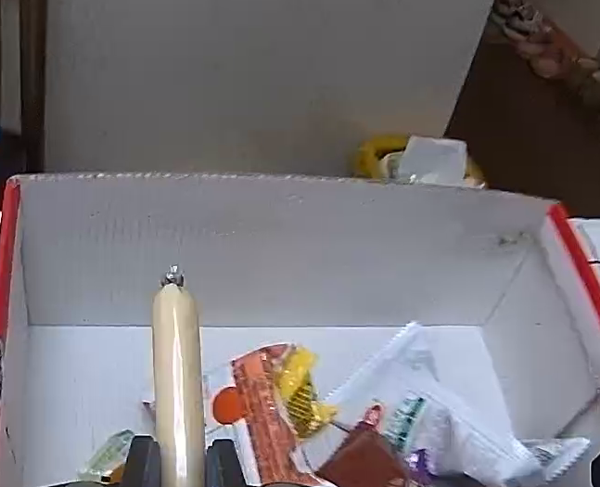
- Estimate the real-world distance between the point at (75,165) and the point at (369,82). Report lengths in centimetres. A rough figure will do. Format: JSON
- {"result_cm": 55}
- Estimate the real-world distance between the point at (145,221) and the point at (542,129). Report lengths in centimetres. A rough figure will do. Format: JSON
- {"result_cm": 207}
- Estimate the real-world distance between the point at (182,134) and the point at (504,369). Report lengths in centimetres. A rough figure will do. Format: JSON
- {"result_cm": 90}
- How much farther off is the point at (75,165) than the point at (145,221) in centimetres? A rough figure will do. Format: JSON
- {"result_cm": 85}
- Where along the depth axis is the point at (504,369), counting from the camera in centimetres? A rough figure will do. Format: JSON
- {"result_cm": 39}
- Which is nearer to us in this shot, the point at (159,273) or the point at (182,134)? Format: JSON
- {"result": "point at (159,273)"}
